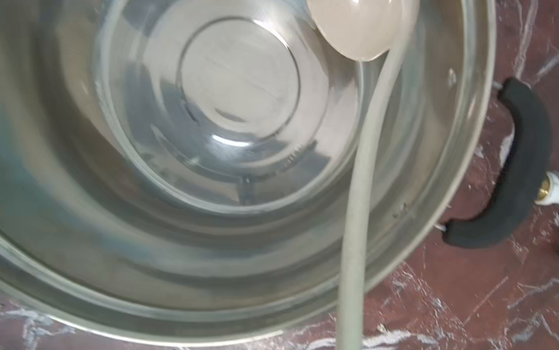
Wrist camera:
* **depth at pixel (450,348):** 11.0 in.
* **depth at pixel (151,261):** 7.8 in.
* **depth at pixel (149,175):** 10.6 in.
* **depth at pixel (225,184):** 10.7 in.
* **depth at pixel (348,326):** 3.2 in.
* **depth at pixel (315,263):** 7.3 in.
